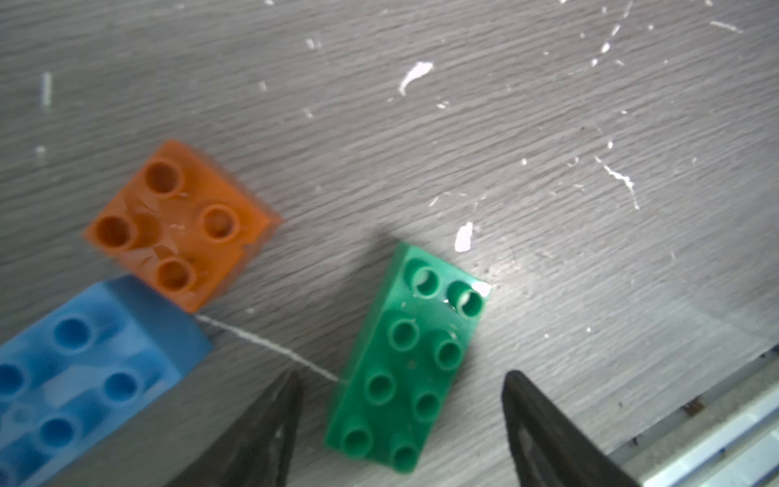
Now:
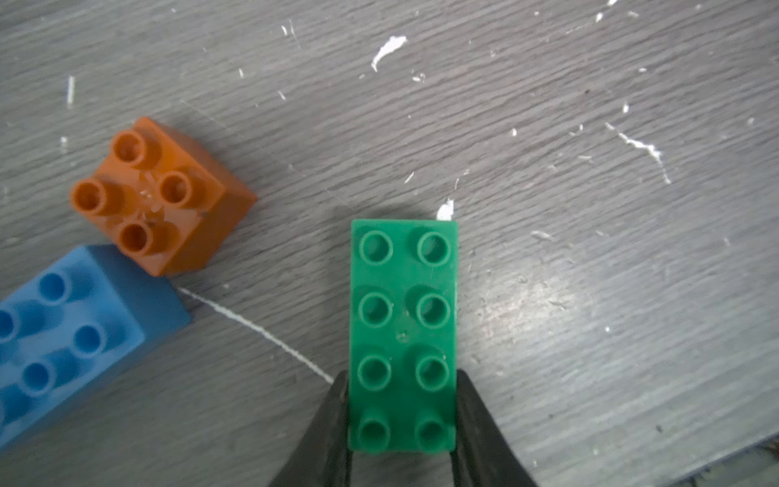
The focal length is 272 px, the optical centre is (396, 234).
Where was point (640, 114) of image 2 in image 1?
[620, 150]
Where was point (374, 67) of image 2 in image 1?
[402, 91]
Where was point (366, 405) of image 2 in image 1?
moved
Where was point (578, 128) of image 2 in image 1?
[574, 160]
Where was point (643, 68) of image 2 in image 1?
[624, 111]
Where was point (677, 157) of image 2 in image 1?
[644, 187]
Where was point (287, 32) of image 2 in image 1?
[314, 46]
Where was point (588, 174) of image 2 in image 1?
[580, 200]
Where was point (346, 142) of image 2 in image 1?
[375, 165]
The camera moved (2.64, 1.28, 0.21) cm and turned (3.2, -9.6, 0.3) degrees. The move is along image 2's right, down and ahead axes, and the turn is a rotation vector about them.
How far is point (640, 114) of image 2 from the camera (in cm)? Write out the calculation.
Same point in image 1: (620, 150)
Lens distortion: small
Without the rotation = (620, 150) rotated by (-3.2, 9.6, -0.3) degrees = (704, 152)
Parallax in x = 704 − 640 = 64 px
Pixels from centre = 704 − 396 = 308 px
Depth = (focal length × move right − pixels from centre × move ahead) ÷ parallax = (272 × 2.64 − 308 × 0.21) ÷ 64 = (718.08 − 64.68) ÷ 64 = 653.4 ÷ 64 = 10.2 cm
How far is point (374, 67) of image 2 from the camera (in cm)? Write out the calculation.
Same point in image 1: (402, 91)
Lens distortion: small, but non-square pixels can throw off triangulation
Depth ≈ 9.7 cm
